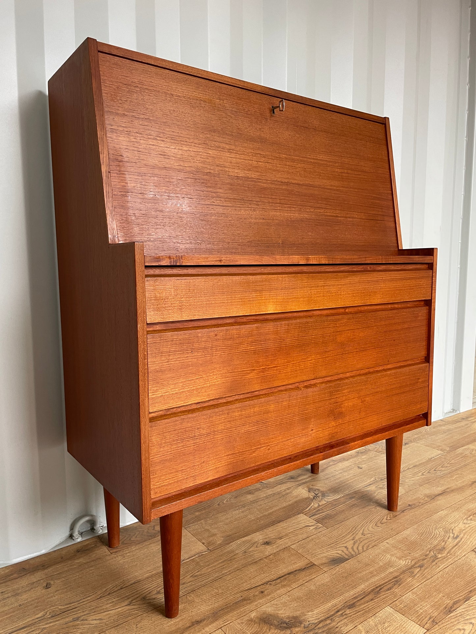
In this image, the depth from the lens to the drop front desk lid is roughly 1.58 meters.
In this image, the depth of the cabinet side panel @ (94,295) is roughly 1.33 meters.
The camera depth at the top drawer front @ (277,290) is 1.33 meters.
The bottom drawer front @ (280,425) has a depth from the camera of 1.38 meters.
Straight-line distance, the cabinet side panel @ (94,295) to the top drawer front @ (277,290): 0.37 meters.
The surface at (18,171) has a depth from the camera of 1.46 meters.
